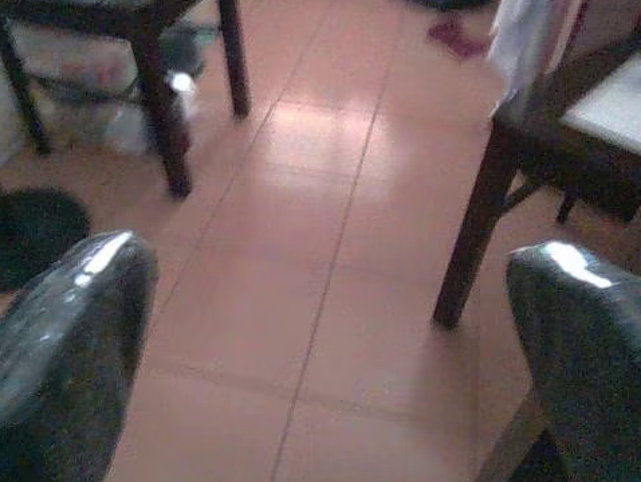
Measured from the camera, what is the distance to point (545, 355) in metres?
0.09

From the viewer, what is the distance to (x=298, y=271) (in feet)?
3.44

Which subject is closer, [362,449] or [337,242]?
[362,449]

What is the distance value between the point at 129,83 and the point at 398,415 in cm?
91.2

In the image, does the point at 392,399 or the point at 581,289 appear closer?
the point at 581,289

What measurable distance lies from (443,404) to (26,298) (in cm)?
86.4

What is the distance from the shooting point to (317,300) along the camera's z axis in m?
1.00

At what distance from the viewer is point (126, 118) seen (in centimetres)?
123.0

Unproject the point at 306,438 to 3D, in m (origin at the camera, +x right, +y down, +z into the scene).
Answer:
(-0.021, 0.299, 0.827)

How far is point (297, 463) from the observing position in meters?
0.80

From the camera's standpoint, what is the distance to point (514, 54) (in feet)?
4.31

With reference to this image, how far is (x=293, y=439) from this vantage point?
32.46 inches

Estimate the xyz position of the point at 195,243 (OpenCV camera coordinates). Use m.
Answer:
(-0.252, 0.006, 1.098)

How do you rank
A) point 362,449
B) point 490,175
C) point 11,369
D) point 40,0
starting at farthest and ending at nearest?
point 40,0 → point 362,449 → point 490,175 → point 11,369

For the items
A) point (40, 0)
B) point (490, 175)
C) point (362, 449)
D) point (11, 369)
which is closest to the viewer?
point (11, 369)

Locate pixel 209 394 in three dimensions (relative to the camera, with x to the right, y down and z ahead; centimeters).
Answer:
(-17.7, 24.5, 87.1)

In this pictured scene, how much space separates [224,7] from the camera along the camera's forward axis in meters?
1.22

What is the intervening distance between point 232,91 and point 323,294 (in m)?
0.64

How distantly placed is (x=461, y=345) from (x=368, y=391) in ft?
0.61

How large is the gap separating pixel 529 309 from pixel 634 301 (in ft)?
0.08

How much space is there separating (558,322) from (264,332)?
0.89 metres

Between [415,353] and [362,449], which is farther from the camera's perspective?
[415,353]

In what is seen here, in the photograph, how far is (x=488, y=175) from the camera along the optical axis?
0.71 metres
